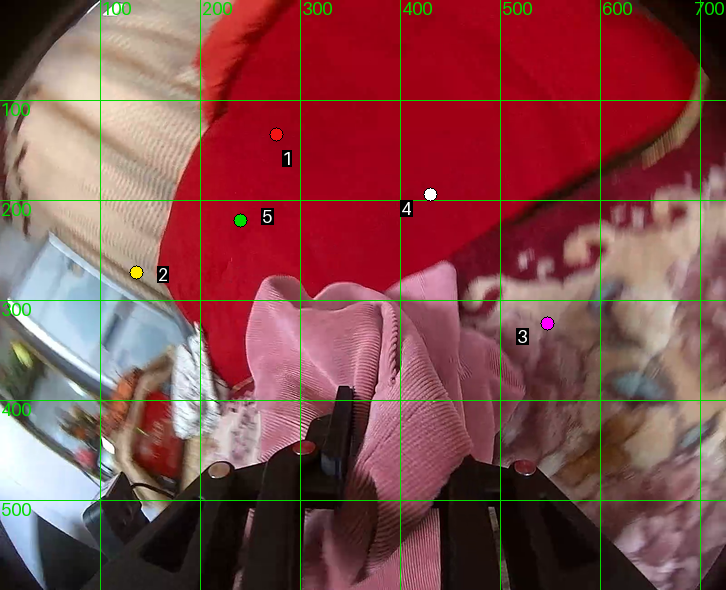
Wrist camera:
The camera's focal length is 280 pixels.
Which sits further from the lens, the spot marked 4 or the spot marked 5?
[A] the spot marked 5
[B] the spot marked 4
[A] the spot marked 5
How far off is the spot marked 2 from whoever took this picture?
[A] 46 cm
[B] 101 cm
[B] 101 cm
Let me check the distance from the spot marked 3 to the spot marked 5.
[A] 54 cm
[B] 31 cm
[A] 54 cm
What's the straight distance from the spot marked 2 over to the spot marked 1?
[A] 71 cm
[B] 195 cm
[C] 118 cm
[C] 118 cm
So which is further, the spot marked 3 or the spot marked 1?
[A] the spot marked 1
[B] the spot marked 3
[A] the spot marked 1
